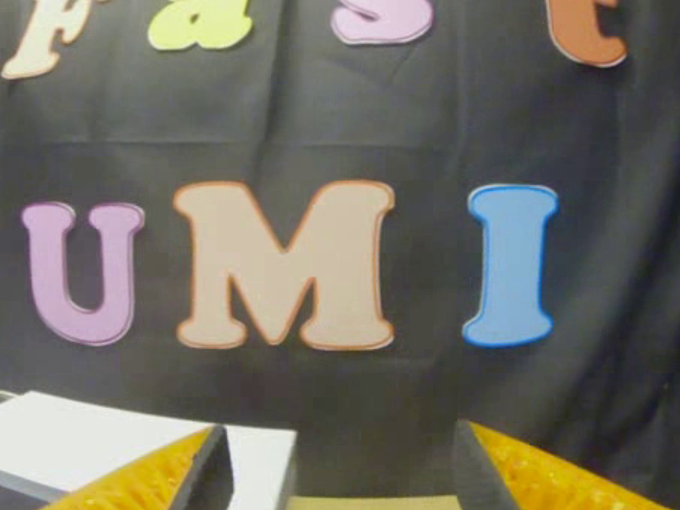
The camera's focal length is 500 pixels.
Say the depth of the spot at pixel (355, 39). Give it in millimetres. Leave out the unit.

800

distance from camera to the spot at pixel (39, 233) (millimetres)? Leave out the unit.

749

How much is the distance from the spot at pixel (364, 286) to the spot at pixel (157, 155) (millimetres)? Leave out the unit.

440

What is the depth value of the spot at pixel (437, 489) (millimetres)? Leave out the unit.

852

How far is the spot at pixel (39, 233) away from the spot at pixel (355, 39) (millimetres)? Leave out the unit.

704

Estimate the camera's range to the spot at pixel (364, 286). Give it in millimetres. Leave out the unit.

823

